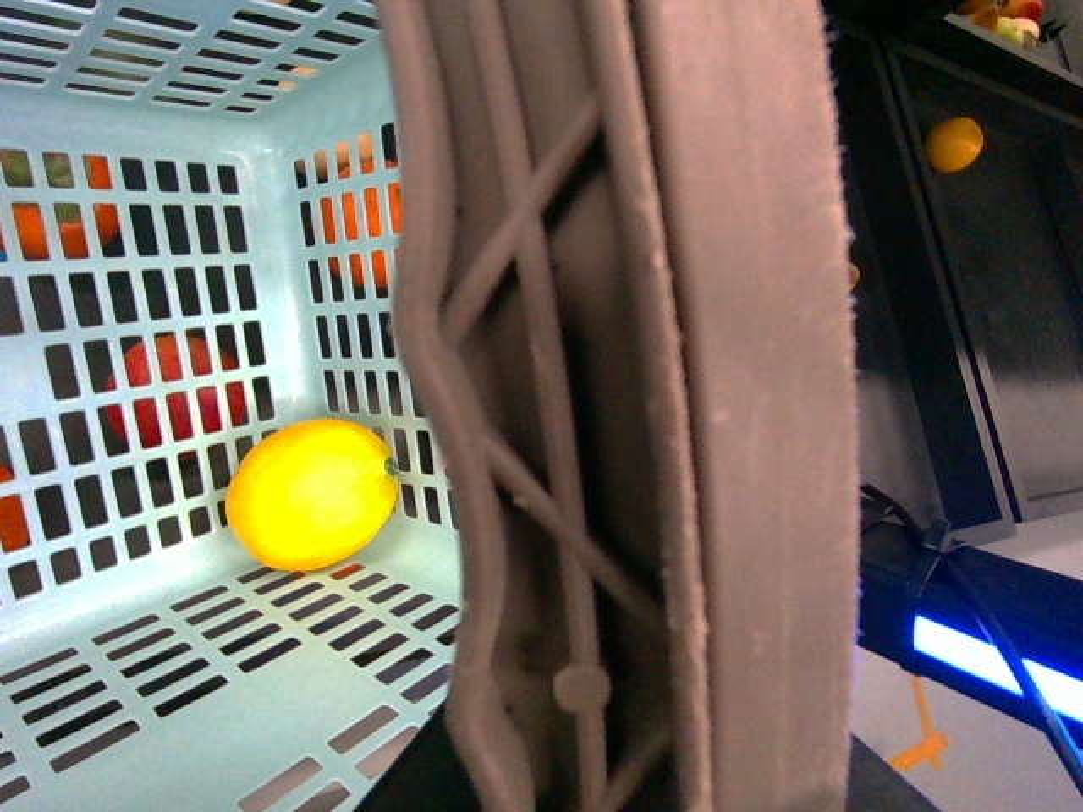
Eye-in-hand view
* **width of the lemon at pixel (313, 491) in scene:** 0.07 meters.
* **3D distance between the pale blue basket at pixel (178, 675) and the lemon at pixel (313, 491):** 0.09 meters.
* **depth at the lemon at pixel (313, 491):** 0.29 meters.
